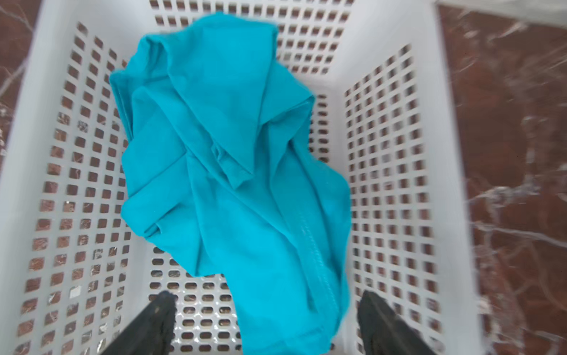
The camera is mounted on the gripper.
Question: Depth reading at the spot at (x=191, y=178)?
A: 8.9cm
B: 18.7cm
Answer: B

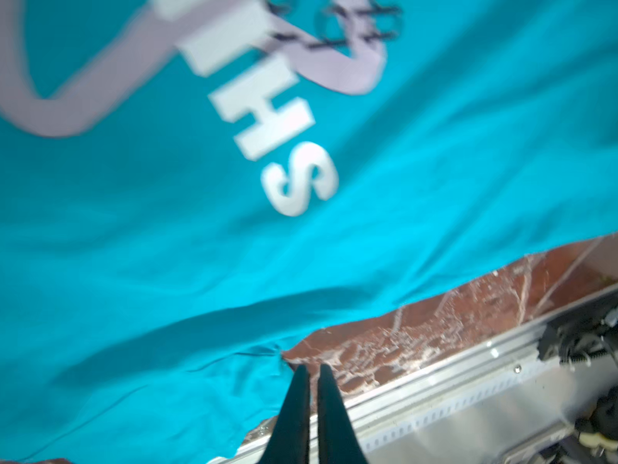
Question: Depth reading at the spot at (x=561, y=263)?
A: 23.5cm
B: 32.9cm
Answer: A

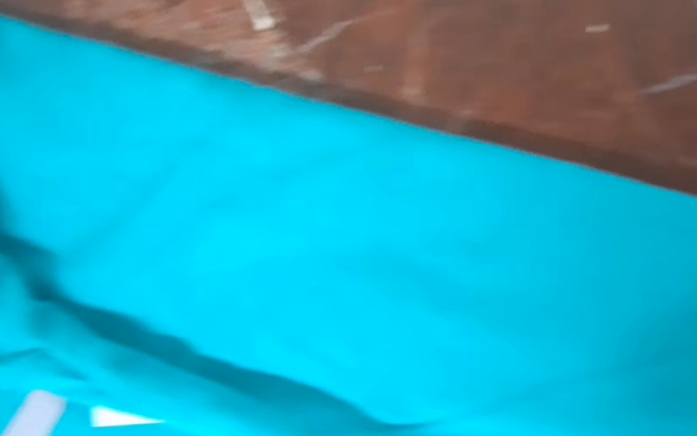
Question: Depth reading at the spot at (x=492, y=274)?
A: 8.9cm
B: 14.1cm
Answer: B

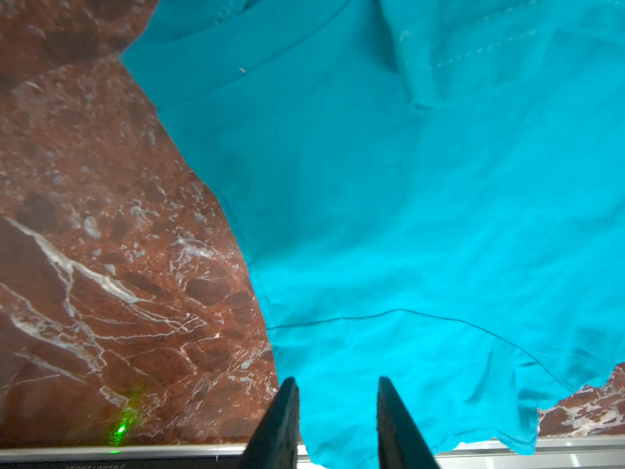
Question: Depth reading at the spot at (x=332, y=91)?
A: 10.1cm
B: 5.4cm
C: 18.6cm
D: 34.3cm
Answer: A

